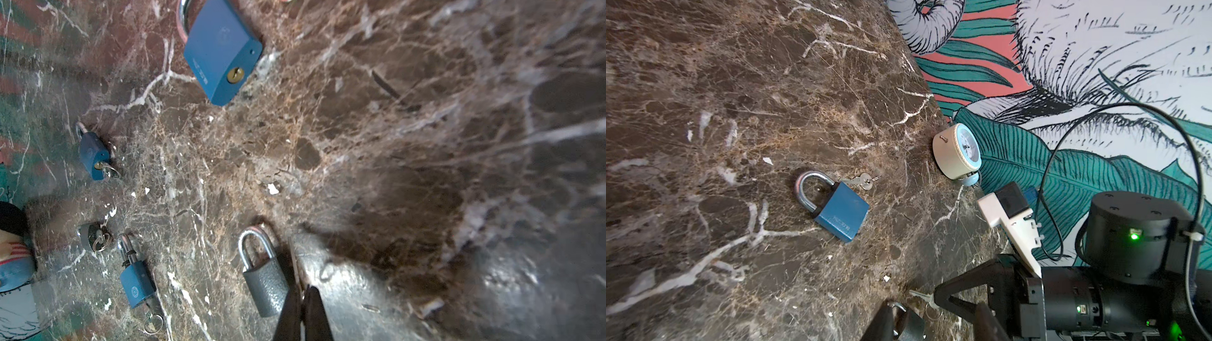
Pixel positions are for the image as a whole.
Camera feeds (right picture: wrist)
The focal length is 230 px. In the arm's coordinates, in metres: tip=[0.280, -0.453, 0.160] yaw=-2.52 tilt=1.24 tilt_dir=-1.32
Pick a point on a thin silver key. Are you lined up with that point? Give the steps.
Thin silver key: pixel (921, 294)
Going straight down, the gripper lands at: (786, 337)
Error right in the image ≈ 0.139 m
Error up in the image ≈ 0.046 m
Image right, in the arm's axes = (cos(yaw), sin(yaw)) = (cos(-2.52), sin(-2.52)) = (-0.813, -0.582)
Image up, in the arm's axes = (-sin(yaw), cos(yaw)) = (0.582, -0.813)
Move = error right × image right + error up × image up = 0.139 × (-0.813, -0.582) + 0.046 × (0.582, -0.813) = (-0.086, -0.118) m
Goal = tip + move = (0.280, -0.453) + (-0.086, -0.118) = (0.194, -0.571) m
Distance to move = √((-0.086)² + (-0.118)²) = 0.146 m
Lined up (within 0.02 m)? 0.146 ≥ 0.02, so no
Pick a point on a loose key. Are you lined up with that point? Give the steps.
Loose key: pixel (862, 181)
Going straight down, the gripper lands at: (786, 337)
Error right in the image ≈ 0.033 m
Error up in the image ≈ 0.146 m
Image right, in the arm's axes = (cos(yaw), sin(yaw)) = (cos(-2.52), sin(-2.52)) = (-0.813, -0.582)
Image up, in the arm's axes = (-sin(yaw), cos(yaw)) = (0.582, -0.813)
Move = error right × image right + error up × image up = 0.033 × (-0.813, -0.582) + 0.146 × (0.582, -0.813) = (0.058, -0.138) m
Goal = tip + move = (0.280, -0.453) + (0.058, -0.138) = (0.338, -0.591) m
Distance to move = √(0.058² + (-0.138)²) = 0.150 m
Lined up (within 0.02 m)? 0.150 ≥ 0.02, so no
